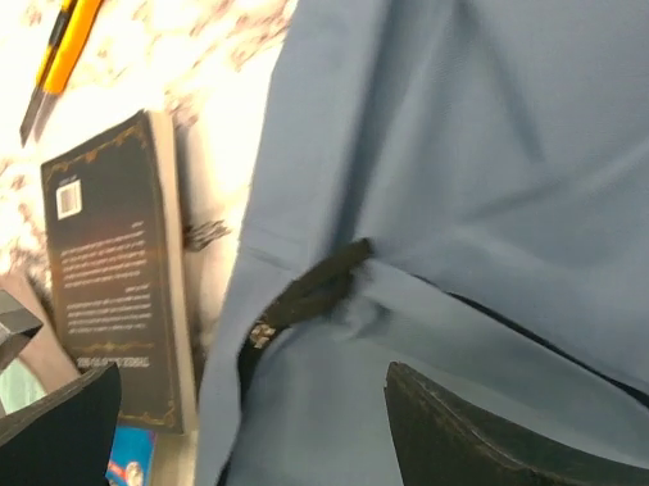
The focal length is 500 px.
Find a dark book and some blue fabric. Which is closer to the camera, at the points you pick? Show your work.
Dark book: at (110, 191), depth ≈ 35.1 cm
Blue fabric: at (488, 137), depth ≈ 18.1 cm
Comparison: 18.1 < 35.1
Answer: blue fabric
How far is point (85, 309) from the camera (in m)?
0.380
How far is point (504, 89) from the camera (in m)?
0.178
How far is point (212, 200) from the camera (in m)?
0.340
